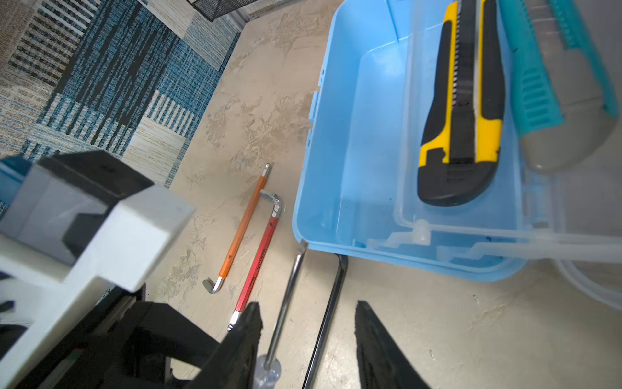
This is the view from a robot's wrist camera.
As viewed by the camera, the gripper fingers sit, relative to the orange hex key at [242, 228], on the right.
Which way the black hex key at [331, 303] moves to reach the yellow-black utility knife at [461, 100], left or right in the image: right.
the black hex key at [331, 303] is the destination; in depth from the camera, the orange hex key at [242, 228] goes closer
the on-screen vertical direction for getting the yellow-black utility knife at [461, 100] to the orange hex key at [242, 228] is down
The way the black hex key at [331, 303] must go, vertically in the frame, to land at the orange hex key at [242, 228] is up.
